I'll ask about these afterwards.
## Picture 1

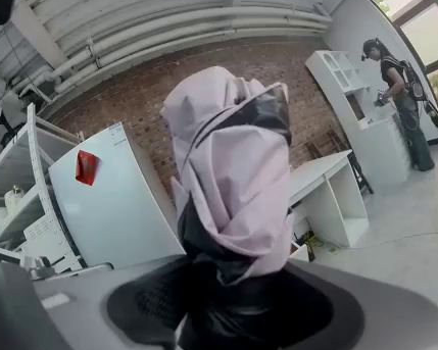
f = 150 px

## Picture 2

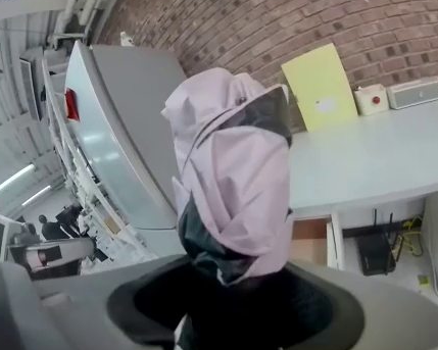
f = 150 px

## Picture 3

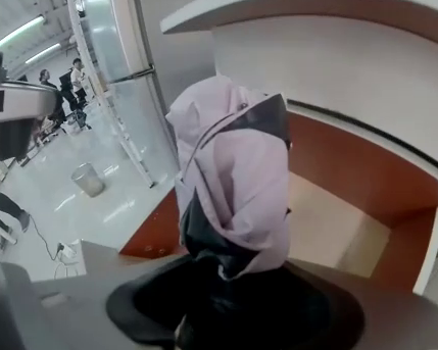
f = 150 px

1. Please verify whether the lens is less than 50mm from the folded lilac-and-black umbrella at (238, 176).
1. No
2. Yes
1. No
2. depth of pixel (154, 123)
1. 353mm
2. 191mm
1. 353mm
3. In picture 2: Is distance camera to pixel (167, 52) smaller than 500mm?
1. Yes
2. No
2. No
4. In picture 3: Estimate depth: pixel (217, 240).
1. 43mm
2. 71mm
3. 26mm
2. 71mm
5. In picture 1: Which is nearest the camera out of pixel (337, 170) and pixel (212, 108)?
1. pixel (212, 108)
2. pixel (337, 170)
1. pixel (212, 108)
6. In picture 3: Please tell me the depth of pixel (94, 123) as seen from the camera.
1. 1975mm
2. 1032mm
2. 1032mm
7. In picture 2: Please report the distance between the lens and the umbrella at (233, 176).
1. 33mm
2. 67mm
2. 67mm
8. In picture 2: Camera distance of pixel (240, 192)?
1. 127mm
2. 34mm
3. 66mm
3. 66mm
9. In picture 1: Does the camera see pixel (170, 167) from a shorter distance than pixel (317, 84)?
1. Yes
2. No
1. Yes
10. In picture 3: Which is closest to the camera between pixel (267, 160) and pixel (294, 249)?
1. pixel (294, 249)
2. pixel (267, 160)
2. pixel (267, 160)
